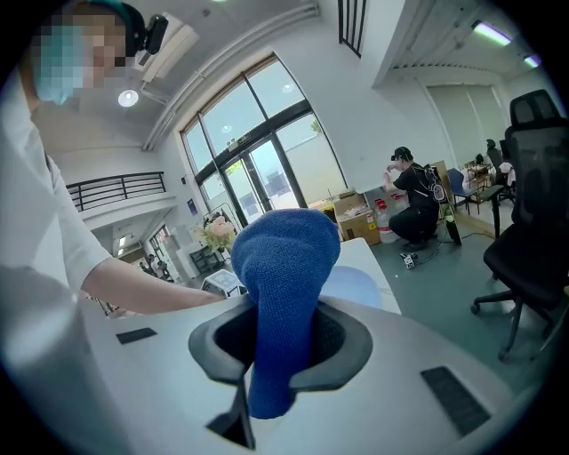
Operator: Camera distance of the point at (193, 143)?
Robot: ~10.5 feet
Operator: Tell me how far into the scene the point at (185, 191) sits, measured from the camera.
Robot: ~10.9 feet
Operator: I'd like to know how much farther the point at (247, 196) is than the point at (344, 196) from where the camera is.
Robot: ~3.8 feet
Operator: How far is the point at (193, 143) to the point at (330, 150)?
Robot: ~12.5 feet
